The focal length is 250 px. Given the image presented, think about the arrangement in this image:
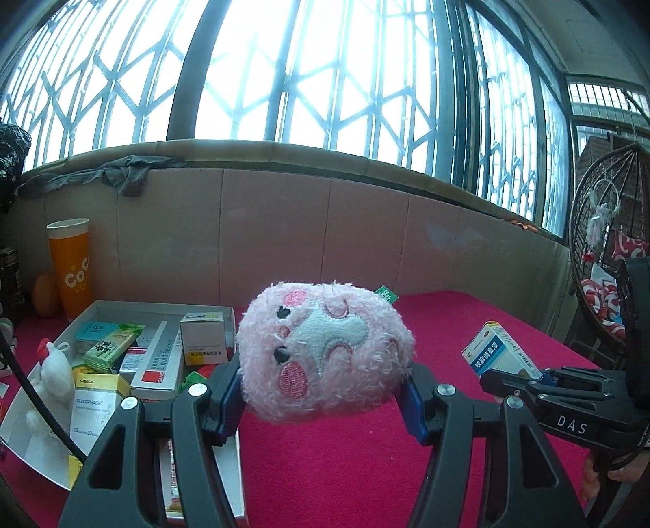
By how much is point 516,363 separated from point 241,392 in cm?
18.2

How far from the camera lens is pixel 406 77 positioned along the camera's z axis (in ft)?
2.115

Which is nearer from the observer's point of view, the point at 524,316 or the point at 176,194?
the point at 176,194

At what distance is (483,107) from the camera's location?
73.0 centimetres

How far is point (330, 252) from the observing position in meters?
0.487

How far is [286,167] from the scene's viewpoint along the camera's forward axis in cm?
43.9

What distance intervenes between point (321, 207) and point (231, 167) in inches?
7.24

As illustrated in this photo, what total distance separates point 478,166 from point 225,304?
0.891m

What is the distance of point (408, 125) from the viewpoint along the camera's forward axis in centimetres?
70.6

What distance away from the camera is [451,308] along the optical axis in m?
0.540

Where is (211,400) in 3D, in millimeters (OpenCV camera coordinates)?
(-37, 42, 71)

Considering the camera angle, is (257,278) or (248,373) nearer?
(248,373)

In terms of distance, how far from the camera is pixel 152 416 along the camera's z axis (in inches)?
2.39

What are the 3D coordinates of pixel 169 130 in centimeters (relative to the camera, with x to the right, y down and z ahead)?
(-33.7, -32.1, 40.8)

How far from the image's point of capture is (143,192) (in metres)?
0.323

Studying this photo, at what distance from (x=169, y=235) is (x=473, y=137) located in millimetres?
937

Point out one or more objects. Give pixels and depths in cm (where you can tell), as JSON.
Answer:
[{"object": "white tray", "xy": [98, 308]}, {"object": "white plush chicken", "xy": [53, 365]}, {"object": "fluffy pink plush toy", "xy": [325, 349], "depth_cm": 7.9}, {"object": "orange paper cup", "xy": [73, 268]}, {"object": "wicker hanging chair", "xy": [609, 252]}]

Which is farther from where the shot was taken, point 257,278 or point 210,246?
point 257,278
